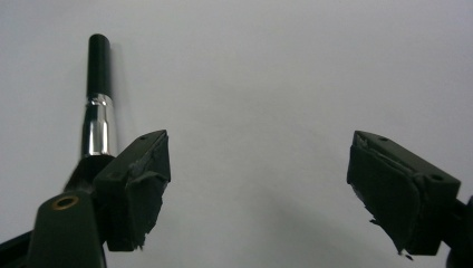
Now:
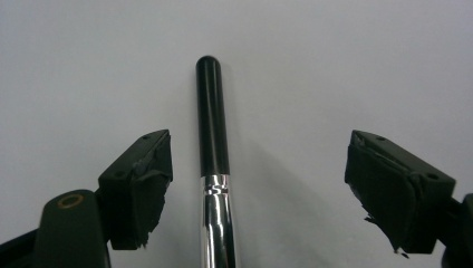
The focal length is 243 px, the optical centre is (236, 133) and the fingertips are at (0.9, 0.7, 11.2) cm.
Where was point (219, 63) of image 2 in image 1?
[107, 39]
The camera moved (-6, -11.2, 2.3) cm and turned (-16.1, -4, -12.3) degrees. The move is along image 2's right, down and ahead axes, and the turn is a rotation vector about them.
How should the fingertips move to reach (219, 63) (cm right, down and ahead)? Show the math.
Match in image 1: (107, 39)
Lens distortion: small
Corrected for the turn = (107, 39) rotated by (16.1, 4, 12.3) degrees = (140, -76)
Disparity in y = -76 - 63 = -139 px
Pixels from centre = -76 - 133 = -209 px
Depth = (focal length * move down - pixels from centre * move ahead) / disparity = (243 * (-11.2) - (-209) * 2.3) / (-139) = (-2721.6 - (-480.7)) / (-139) = -2240.9 / (-139) = 16.1 cm
Right of the camera = (x - centre x) * depth / focal length = (219 - 236) * 16.1 / 243 = -1.1 cm
Down from the camera = (y - centre y) * depth / focal length = (63 - 133) * 16.1 / 243 = -4.6 cm
Offset = (right, down, depth) - fingertips = (-1.1, -4.6, 16.1) - (0.9, 0.7, 11.2) = (-2.0, -5.3, 4.9) cm
Between the fingers? no
